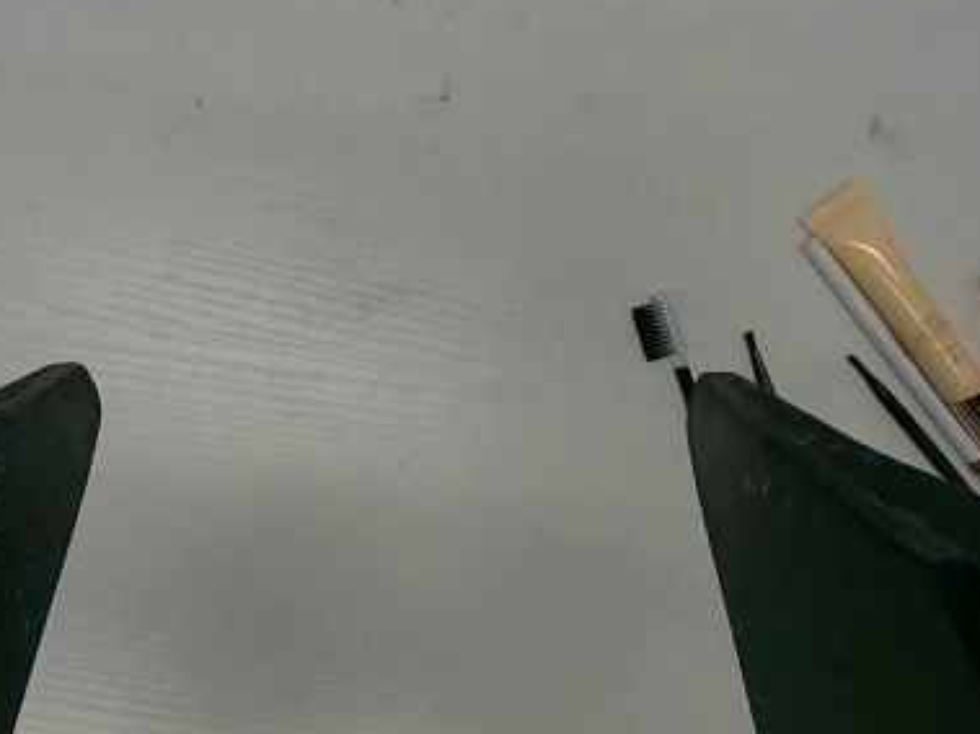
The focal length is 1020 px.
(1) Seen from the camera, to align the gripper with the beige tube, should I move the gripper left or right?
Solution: right
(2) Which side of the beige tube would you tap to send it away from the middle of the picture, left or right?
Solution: left
